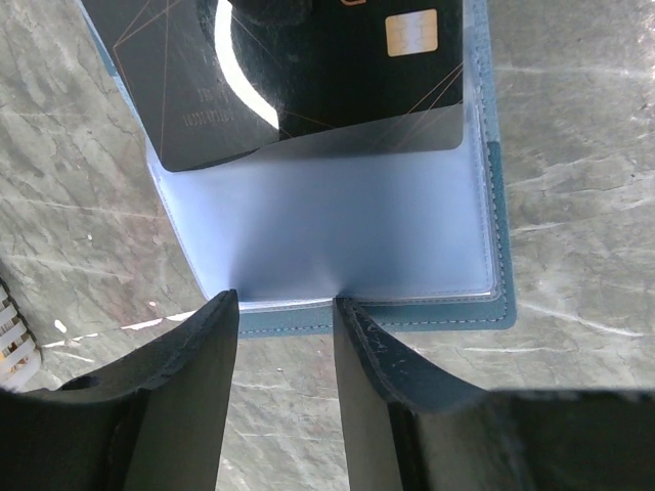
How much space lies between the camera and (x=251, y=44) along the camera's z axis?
103 mm

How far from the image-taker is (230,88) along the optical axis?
0.363ft

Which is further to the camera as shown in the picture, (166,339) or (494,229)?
(494,229)

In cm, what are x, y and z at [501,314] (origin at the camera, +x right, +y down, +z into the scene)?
(5.2, 2.1, 13.5)

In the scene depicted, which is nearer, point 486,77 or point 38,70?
point 486,77

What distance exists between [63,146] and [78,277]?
0.059 meters

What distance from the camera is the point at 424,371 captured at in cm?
8.2

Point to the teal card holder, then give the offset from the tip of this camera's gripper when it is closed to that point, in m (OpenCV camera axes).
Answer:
(423, 316), offset (0.044, 0.004, -0.010)

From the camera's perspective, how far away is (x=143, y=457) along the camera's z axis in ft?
0.193

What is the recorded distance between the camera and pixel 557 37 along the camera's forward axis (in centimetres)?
10.6

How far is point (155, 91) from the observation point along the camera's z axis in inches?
4.50

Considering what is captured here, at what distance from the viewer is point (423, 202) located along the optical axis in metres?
0.120

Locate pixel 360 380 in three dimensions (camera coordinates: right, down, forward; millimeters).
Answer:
(6, 25, 81)

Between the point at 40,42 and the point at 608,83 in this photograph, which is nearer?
the point at 608,83

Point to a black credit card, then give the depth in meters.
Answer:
(423, 92), 0.103 meters

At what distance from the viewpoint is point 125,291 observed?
0.180 m

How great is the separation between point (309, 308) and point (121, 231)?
0.264 ft

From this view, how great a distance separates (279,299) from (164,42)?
0.272ft

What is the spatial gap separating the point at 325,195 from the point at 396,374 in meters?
0.059
